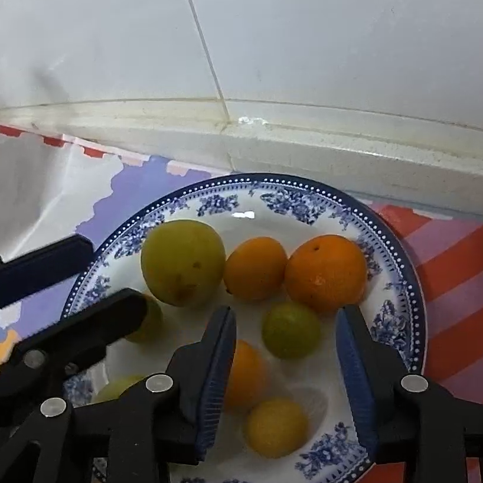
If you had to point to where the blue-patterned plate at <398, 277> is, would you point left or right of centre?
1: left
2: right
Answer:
2
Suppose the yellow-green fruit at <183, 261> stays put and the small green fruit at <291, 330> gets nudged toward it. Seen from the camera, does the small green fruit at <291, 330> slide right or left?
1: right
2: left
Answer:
2
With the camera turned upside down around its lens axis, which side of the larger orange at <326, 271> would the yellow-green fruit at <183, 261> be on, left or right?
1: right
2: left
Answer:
1
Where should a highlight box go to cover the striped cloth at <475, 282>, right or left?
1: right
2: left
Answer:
1
